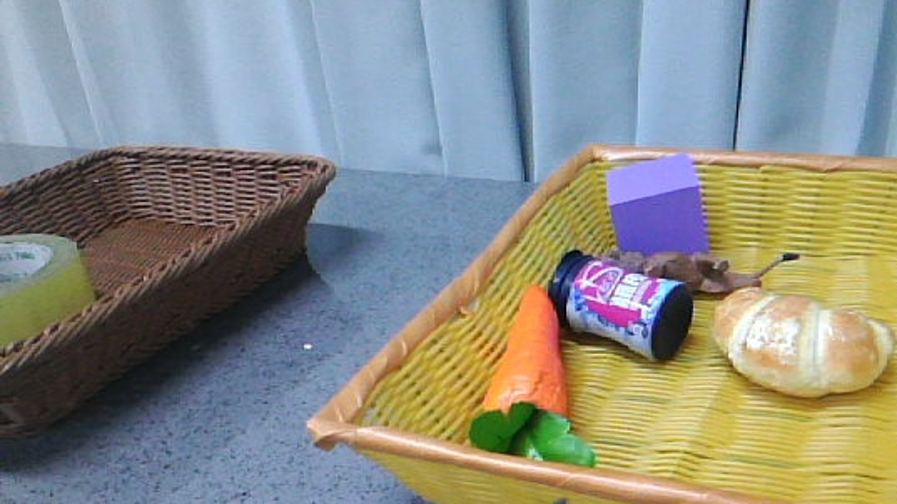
Query: After turning the image 90 degrees clockwise, is the purple block at x=655, y=194 below or above the croissant?
Result: Above.
Query: If you removed whichever of the croissant or the purple block at x=655, y=194 is further left in the image, which would remain?
Result: The croissant.
Query: When a scanner sweeps this picture from top to bottom, does it reach the purple block at x=655, y=194 later than the carrot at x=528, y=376?
Result: No.
